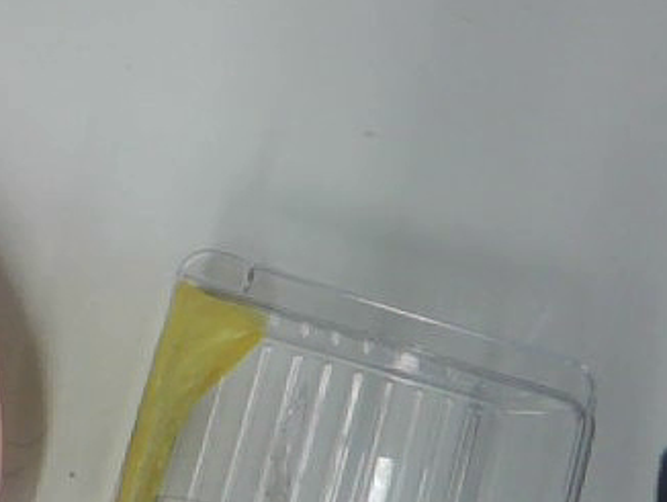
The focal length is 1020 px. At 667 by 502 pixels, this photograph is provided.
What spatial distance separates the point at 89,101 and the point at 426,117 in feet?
0.38

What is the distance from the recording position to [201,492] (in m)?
0.33

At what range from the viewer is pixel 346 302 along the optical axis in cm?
35.0

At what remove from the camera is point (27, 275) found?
0.32 m

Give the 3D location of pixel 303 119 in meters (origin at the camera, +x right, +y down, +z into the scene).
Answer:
(-0.010, -0.045, 0.351)

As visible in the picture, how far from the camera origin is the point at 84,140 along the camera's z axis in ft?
1.09

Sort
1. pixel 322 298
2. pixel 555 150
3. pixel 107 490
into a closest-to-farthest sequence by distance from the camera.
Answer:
pixel 107 490, pixel 322 298, pixel 555 150

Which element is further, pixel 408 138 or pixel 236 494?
pixel 408 138

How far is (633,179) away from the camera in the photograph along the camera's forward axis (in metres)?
0.38

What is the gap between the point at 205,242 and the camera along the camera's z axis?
13.35 inches

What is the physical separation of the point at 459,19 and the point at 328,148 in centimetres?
6.7

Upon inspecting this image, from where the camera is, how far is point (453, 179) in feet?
1.19

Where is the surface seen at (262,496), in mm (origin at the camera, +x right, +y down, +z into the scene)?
(-23, 82, 337)

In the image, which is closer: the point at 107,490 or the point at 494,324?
the point at 107,490

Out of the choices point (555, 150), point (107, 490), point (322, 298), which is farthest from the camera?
point (555, 150)

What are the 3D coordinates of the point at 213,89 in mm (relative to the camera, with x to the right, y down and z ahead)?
(-40, -55, 344)

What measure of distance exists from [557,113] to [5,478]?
0.23m

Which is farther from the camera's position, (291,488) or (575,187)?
(575,187)

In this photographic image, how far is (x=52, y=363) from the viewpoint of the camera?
0.32m

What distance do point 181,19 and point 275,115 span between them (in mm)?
45

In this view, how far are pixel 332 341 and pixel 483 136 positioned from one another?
9.1 centimetres

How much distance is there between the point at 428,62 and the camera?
1.195 feet

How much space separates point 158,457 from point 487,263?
0.14 meters
